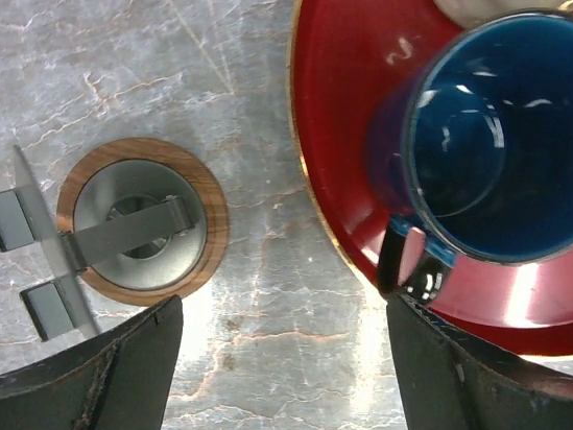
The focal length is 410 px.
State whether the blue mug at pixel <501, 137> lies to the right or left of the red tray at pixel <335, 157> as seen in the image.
right
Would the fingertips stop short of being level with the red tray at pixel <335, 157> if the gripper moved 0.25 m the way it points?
no
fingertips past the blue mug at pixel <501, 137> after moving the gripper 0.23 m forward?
yes
